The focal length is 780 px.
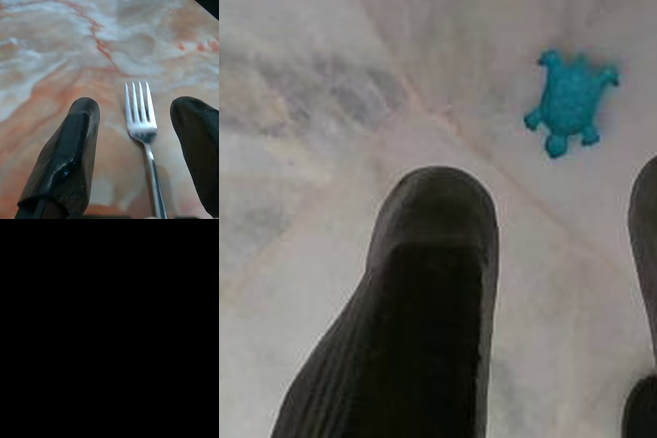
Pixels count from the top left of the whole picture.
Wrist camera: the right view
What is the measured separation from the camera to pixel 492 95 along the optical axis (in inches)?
24.94

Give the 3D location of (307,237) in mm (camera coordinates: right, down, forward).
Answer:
(-107, 14, 663)

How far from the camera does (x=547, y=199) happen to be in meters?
0.622

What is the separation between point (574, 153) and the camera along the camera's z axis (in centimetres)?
61.9

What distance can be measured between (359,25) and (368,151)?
0.355ft

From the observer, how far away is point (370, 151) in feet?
2.148

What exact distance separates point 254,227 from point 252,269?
0.115ft

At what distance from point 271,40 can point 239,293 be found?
0.217m

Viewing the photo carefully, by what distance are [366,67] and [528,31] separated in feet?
0.460

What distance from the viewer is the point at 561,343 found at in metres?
0.619

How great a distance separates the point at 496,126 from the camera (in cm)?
63.2

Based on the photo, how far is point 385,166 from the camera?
65.1 cm

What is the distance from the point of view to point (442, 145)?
0.641 metres

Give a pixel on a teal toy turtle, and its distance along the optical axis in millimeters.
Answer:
[570, 100], 619 millimeters

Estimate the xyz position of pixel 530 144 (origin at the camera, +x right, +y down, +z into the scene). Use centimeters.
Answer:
(7.6, -6.2, 62.6)
